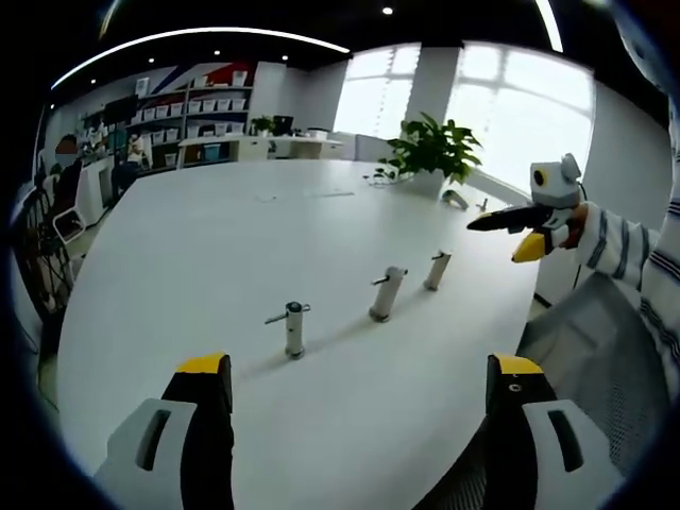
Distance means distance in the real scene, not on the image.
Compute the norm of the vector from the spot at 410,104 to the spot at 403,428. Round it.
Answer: 3.3 m
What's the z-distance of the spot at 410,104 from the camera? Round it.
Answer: 2.5 m
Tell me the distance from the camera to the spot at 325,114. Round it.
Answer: 3.9 m
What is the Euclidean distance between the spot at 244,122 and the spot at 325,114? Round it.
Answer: 1.8 m
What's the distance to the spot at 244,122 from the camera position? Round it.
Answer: 3.8 m
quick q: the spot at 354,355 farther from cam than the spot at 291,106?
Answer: No
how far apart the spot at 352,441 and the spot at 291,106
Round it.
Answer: 5.8 m
